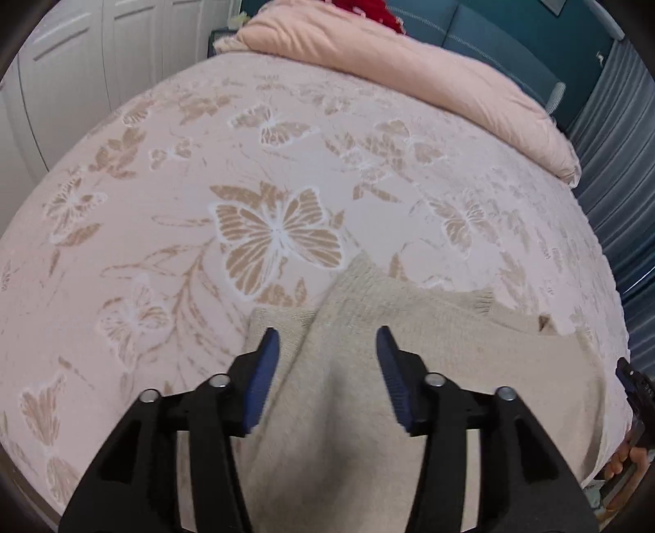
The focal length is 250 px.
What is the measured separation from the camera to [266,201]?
23.6 centimetres

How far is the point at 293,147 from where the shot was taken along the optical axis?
0.970 ft

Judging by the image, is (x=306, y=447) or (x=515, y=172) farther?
(x=515, y=172)

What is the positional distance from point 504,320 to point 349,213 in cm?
20.7

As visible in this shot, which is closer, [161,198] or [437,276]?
[161,198]

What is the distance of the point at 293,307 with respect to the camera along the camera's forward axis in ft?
0.617

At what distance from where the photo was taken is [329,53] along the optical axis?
1.760 ft

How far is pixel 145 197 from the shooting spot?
0.648ft

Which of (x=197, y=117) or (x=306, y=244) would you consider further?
(x=197, y=117)

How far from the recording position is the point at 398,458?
0.434 feet

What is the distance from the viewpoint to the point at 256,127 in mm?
304

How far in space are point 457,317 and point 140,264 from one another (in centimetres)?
27.9

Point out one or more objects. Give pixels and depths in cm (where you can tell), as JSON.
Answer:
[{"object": "teal headboard", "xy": [483, 29]}, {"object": "pink butterfly-print bedspread", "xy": [163, 229], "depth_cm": 18.7}, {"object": "pink duvet", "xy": [409, 69], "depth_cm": 56.0}, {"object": "beige knit sweater", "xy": [432, 365]}]

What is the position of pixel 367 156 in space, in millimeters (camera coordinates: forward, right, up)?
(330, 55, 155)

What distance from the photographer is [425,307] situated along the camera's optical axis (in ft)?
0.665

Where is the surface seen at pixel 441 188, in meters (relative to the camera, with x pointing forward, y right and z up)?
(0.342, 0.171, 0.119)

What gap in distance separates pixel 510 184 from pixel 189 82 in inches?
29.95

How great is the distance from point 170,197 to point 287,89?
14.25 inches
